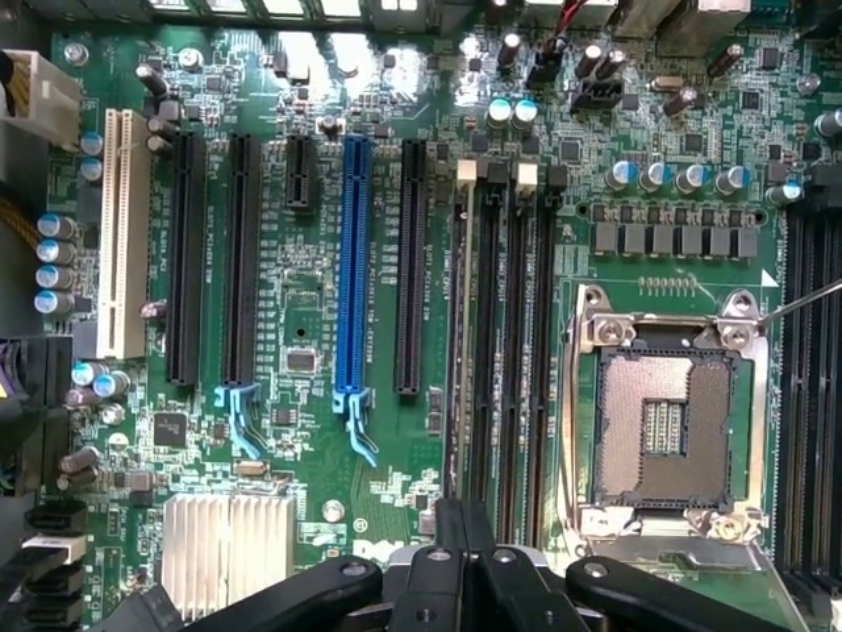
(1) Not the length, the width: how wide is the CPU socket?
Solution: about 0.049m
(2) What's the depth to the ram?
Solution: about 0.192m
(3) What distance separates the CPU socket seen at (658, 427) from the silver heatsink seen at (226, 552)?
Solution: about 0.165m
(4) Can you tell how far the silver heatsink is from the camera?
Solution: about 0.186m
